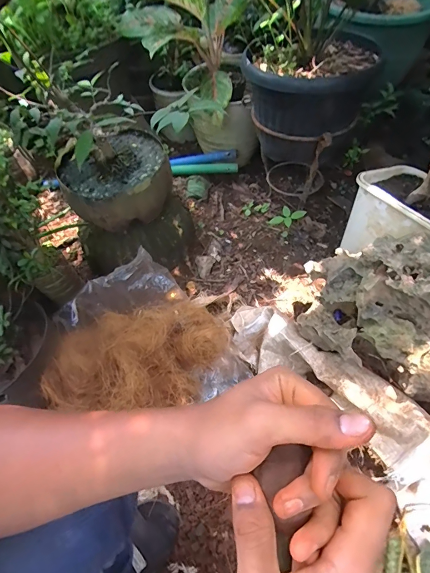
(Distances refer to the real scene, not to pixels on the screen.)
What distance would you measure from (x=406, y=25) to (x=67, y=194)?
2.957 feet

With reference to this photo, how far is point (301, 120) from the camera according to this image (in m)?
0.726

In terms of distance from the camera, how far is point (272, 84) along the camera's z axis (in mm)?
730

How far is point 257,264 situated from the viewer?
970 mm

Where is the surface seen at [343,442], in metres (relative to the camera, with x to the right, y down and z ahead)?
(0.066, 0.079, 0.177)

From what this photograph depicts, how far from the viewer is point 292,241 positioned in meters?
0.972

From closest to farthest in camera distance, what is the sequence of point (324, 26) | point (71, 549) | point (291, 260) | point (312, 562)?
point (312, 562)
point (71, 549)
point (324, 26)
point (291, 260)

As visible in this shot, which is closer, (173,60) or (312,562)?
(312,562)

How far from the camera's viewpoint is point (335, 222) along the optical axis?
3.359 feet

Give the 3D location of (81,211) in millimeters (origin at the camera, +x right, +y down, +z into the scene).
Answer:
(-287, -162, 749)

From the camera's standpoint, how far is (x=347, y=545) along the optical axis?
0.184 metres

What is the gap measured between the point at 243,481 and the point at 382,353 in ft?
1.600

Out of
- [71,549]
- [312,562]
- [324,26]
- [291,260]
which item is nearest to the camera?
[312,562]

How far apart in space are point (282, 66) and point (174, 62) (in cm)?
58.5

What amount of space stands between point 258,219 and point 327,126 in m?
0.353

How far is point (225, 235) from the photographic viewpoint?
39.43 inches

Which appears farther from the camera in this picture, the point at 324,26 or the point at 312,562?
the point at 324,26

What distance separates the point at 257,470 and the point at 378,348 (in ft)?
1.575

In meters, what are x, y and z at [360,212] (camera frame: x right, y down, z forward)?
(0.328, -0.167, 0.785)

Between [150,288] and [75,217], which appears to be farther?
[75,217]

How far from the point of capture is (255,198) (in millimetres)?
1090

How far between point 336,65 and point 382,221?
13.70 inches

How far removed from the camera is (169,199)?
87.7 cm
